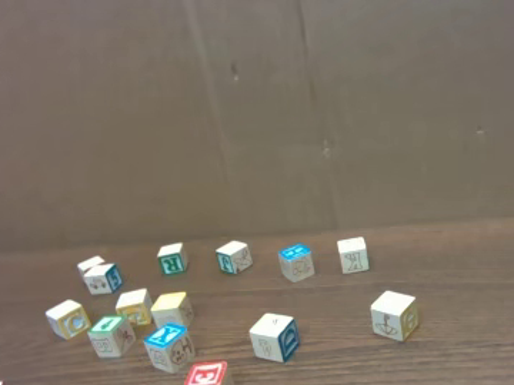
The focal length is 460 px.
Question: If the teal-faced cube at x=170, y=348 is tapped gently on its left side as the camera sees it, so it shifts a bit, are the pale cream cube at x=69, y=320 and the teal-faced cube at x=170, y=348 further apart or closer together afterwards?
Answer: further apart

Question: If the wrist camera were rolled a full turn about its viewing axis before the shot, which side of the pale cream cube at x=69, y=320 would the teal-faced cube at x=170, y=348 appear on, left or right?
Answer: right

